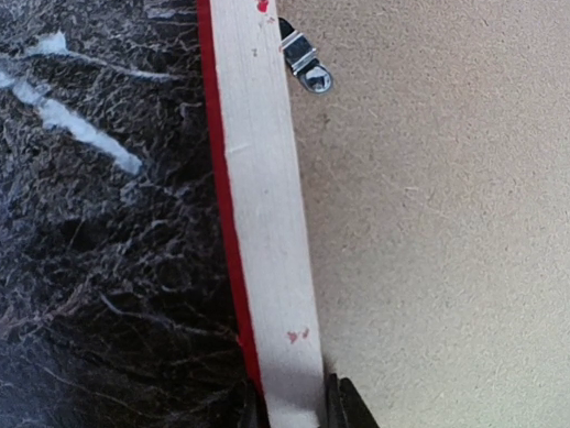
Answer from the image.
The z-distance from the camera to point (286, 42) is 9 cm.
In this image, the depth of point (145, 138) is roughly 9 cm.
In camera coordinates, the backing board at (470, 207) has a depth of 11 cm.
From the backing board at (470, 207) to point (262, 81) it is 7 cm.
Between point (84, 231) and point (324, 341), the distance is 7 cm.
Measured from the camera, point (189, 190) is 9 cm away.
